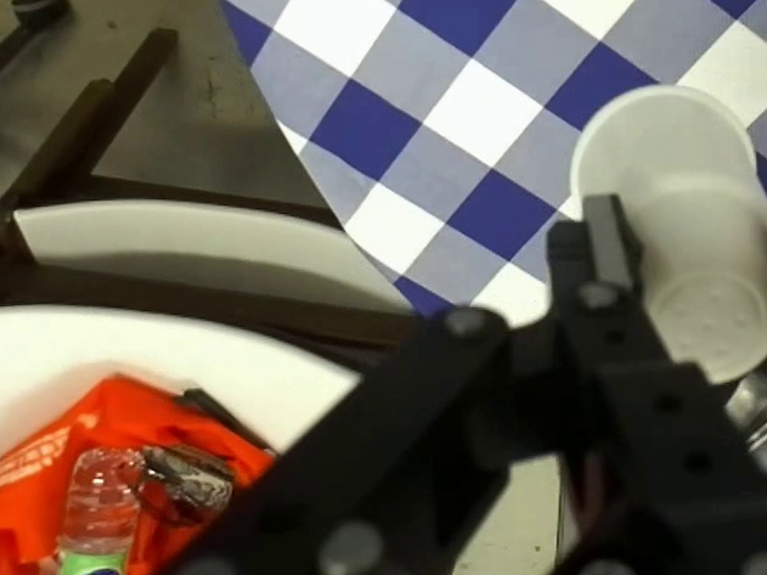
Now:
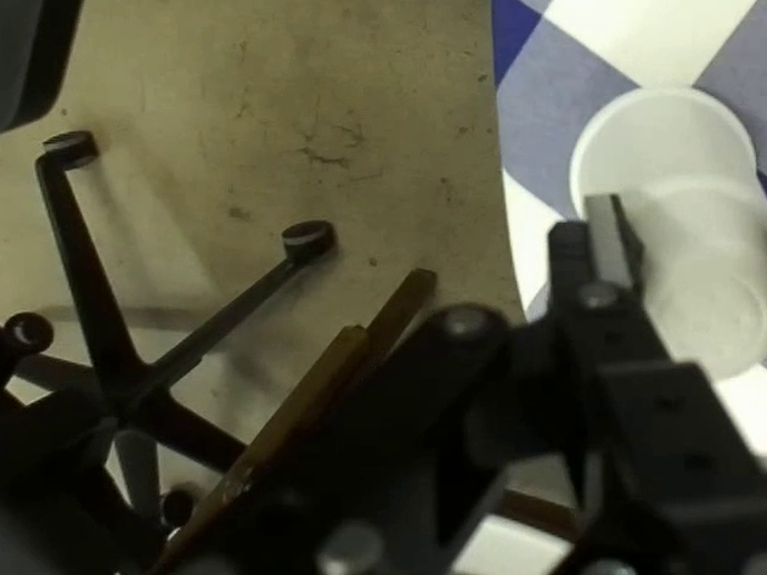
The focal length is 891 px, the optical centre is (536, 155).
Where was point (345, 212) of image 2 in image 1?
out of view
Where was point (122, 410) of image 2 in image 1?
out of view
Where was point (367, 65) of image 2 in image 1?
out of view
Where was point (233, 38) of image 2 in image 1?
out of view
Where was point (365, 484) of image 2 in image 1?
on the gripper
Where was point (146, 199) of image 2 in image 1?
out of view
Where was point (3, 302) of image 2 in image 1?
out of view
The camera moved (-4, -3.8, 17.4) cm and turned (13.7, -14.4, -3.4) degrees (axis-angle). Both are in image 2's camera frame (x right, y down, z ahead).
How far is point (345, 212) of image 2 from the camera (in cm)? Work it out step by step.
Match in image 1: out of view, so can't triangulate
Depth ≈ 132.0 cm
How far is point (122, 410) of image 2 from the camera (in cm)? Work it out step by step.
Match in image 1: out of view, so can't triangulate
Depth ≈ 127.1 cm
